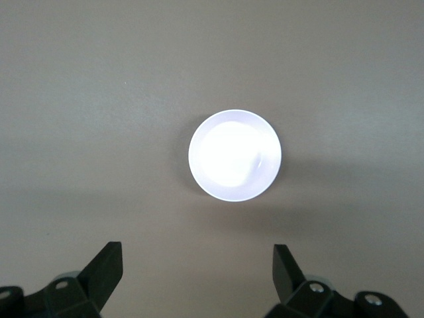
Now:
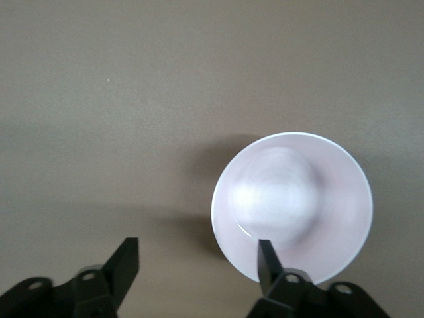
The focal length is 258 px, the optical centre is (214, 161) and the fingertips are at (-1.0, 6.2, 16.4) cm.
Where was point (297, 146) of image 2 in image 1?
[238, 119]
